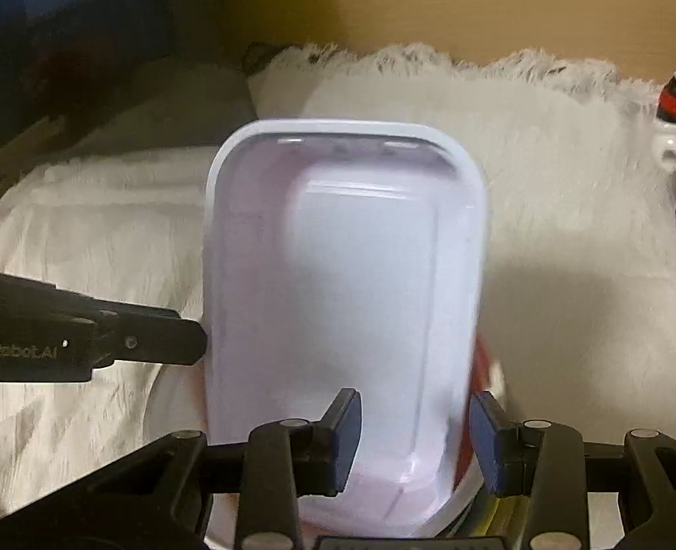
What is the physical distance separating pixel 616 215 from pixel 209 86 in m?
0.36

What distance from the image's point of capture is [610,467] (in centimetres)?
7.8

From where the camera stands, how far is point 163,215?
1.594ft

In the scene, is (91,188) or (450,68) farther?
(91,188)

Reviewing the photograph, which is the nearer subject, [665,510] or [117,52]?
[665,510]

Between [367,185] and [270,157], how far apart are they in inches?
1.49

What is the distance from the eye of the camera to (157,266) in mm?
448

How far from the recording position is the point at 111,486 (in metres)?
0.07

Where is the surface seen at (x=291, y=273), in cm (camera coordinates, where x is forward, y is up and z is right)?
(19.6, 0.1, -1.8)

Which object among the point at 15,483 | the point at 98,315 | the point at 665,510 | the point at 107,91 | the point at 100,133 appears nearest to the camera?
the point at 665,510

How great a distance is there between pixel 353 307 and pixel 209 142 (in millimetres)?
343

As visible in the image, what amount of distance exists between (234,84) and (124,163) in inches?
9.03

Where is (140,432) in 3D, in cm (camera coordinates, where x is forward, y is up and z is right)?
(36.4, -12.1, -16.0)

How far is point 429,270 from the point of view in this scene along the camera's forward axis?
17.3 centimetres

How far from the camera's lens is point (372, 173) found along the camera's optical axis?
17.8cm

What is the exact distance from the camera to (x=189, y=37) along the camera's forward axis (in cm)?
38.5

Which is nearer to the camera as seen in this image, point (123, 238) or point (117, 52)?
point (117, 52)

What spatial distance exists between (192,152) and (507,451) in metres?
0.50

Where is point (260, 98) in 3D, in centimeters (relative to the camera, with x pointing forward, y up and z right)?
(48.9, 17.9, -8.3)

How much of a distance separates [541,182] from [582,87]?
0.10 meters

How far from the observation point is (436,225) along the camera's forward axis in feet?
0.56

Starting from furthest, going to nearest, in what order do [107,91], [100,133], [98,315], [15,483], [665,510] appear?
[100,133]
[107,91]
[15,483]
[98,315]
[665,510]

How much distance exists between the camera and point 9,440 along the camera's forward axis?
0.41 metres
